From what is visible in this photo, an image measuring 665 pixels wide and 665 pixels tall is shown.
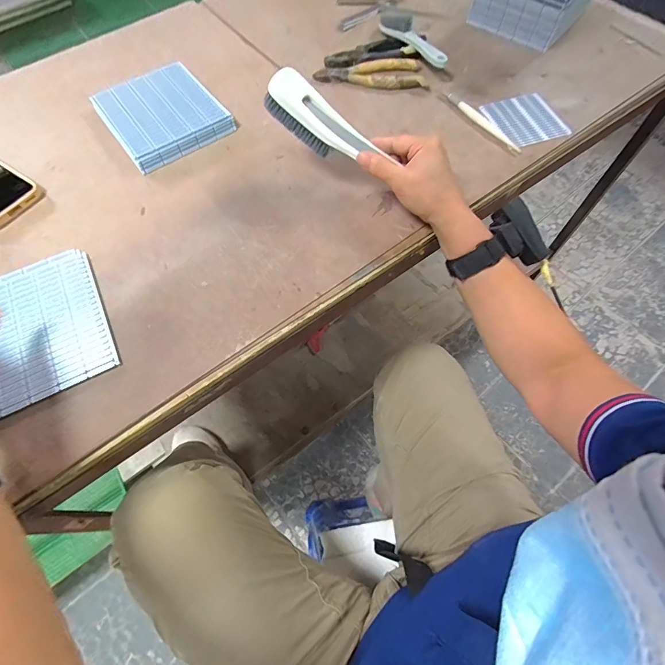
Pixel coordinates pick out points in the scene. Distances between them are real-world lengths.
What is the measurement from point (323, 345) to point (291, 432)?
223 millimetres

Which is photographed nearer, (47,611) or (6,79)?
(47,611)

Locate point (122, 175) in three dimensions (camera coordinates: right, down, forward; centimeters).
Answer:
(-27.3, -20.4, 48.4)

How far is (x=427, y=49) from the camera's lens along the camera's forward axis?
0.540 m

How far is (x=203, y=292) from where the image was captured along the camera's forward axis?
398mm

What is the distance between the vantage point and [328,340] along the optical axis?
92.6 cm

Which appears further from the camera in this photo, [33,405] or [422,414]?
[422,414]

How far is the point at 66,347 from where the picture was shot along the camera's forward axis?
369 millimetres

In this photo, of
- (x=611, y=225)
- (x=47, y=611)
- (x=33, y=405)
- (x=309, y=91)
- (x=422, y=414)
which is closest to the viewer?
(x=47, y=611)

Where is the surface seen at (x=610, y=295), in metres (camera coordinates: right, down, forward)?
(0.936, -0.125, 1.257)

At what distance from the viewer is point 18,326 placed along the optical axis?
1.239 ft

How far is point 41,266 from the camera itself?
0.411 meters

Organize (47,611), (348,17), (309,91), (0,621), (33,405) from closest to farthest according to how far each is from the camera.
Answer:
1. (0,621)
2. (47,611)
3. (33,405)
4. (309,91)
5. (348,17)

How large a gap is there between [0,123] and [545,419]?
0.814 metres

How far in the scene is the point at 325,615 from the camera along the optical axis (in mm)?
395

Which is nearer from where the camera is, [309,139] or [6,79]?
[309,139]

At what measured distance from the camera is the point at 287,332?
1.268 feet

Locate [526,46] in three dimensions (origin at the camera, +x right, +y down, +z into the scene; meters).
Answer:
(0.308, -0.453, 0.592)

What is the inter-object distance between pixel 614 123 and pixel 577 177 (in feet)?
3.929

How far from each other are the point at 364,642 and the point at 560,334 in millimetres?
383

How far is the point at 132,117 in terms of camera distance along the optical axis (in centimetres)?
50.4

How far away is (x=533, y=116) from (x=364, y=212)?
0.291 meters

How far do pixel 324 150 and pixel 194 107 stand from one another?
0.230m
